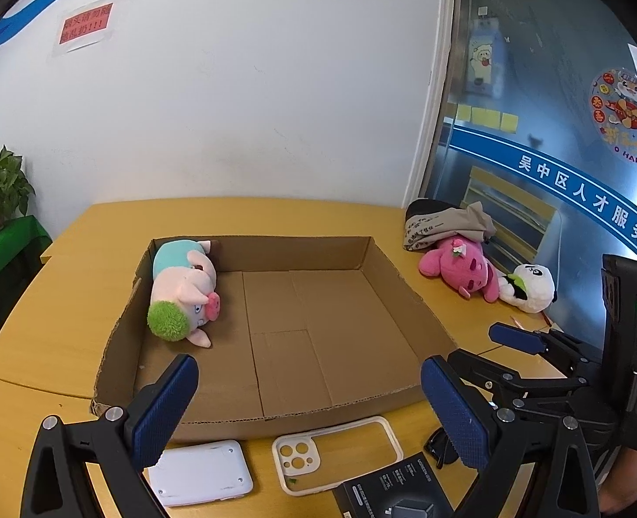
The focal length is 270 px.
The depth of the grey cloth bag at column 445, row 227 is seven hundred four millimetres.
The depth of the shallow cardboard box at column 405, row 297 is four hundred forty-eight millimetres.
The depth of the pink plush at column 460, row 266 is five hundred seventy-eight millimetres.
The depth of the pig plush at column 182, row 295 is three hundred nine millimetres.
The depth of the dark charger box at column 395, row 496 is one hundred seventy-four millimetres.
